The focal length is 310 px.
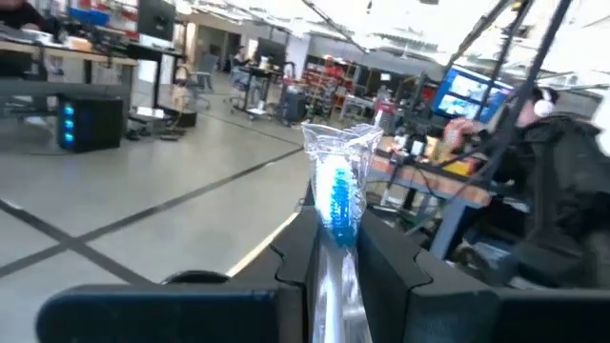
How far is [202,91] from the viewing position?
5093 mm

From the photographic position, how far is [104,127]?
9.389ft

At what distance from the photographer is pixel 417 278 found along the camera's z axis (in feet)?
0.20

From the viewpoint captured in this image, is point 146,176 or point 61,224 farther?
point 146,176

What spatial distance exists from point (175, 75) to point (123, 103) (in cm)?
200.5

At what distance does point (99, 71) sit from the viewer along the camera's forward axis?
117.27 inches

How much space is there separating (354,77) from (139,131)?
128.79 inches

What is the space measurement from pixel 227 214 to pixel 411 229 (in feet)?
4.35

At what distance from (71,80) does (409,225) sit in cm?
322.0

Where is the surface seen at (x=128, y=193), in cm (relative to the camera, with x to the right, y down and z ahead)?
(-130.7, 13.9, 224.3)

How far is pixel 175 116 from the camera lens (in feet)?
12.97

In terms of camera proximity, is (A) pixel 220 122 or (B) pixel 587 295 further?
(A) pixel 220 122

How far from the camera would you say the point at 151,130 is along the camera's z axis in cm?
362.5

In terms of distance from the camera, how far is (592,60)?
3477mm

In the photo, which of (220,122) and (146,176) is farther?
(220,122)

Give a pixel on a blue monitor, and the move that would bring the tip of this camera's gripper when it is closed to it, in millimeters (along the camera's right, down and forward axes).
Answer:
(473, 90), offset (1256, -658, 2228)

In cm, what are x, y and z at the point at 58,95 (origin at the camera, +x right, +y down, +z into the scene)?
(-209.3, -66.7, 257.3)

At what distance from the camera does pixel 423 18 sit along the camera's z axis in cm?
455.3
